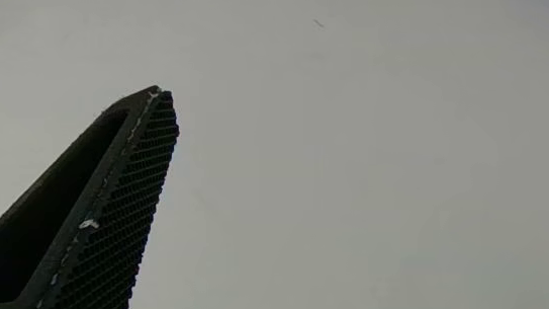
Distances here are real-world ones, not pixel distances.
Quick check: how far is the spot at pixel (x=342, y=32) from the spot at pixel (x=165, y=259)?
They're about 0.196 m apart.
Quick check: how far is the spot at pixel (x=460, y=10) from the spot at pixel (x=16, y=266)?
They're about 0.384 m apart.
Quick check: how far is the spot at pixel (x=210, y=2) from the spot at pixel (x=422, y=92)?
They're about 0.175 m apart.
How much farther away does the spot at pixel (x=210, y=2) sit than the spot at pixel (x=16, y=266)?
Around 0.367 m, I think.
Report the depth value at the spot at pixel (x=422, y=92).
I'd say 0.360 m.
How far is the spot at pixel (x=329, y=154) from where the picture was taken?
Looks like 0.329 m.
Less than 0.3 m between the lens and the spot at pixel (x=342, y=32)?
no
